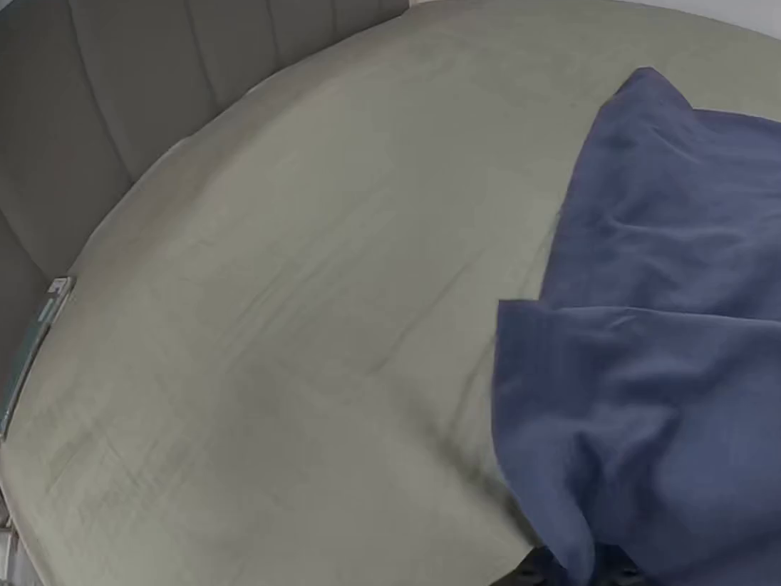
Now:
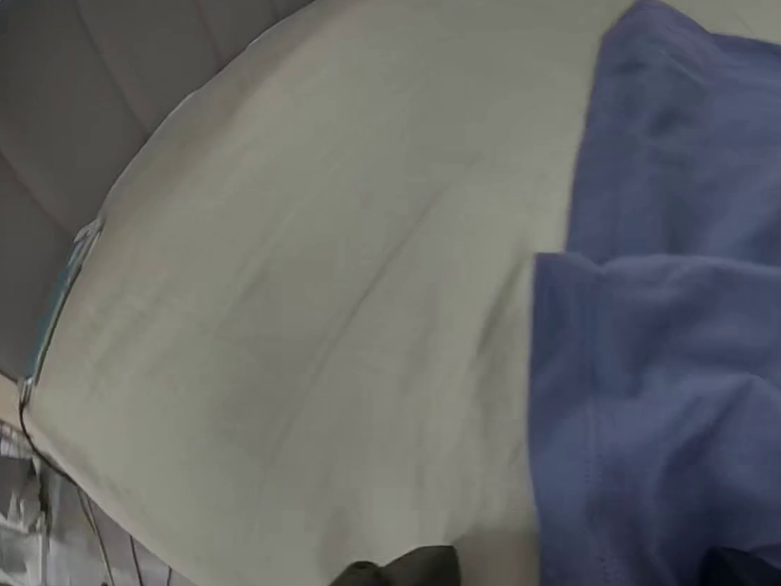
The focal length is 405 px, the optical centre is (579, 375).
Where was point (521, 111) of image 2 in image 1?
[447, 263]
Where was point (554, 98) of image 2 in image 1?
[490, 243]
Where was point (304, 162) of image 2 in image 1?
[229, 295]
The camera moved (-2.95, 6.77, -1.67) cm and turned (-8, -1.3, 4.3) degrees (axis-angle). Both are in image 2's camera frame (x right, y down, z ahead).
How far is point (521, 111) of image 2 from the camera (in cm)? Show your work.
In image 1: (447, 263)
Lens distortion: too large to triangulate
Depth by eye ≈ 18.0 cm
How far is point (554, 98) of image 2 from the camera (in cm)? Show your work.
In image 1: (490, 243)
Lens distortion: too large to triangulate
Depth by eye ≈ 18.6 cm
